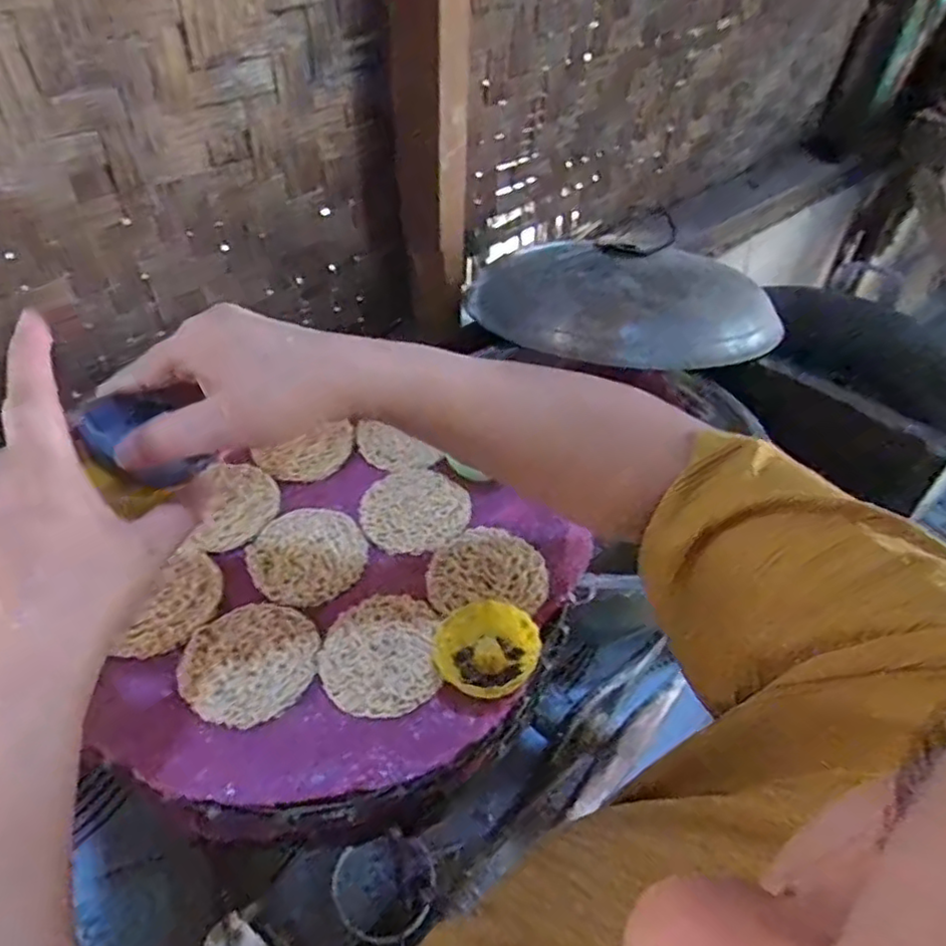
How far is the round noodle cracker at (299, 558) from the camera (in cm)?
46.3
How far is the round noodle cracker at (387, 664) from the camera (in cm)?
40.7
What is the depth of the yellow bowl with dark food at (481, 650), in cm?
40.0
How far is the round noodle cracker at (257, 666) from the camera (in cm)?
40.2
